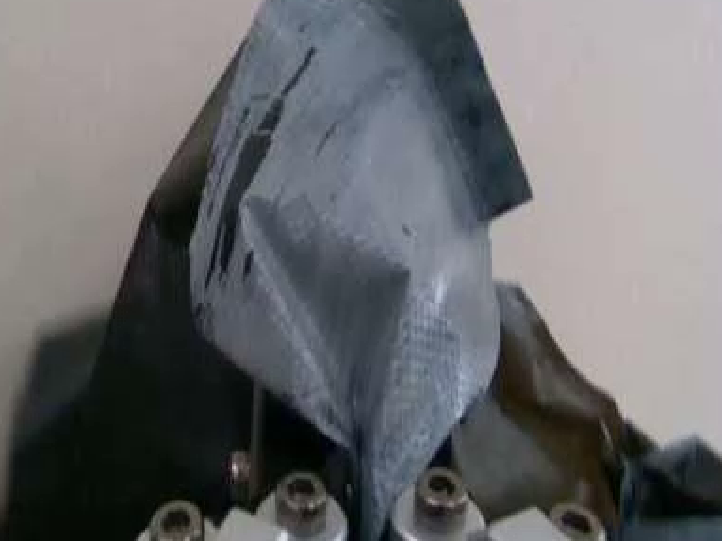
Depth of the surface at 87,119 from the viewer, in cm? 31.3
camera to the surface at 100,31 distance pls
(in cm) 30.7
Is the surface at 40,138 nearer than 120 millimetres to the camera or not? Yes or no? No
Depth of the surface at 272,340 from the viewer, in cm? 10.6
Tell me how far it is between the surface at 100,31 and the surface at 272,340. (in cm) 25.4
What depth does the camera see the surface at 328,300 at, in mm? 108
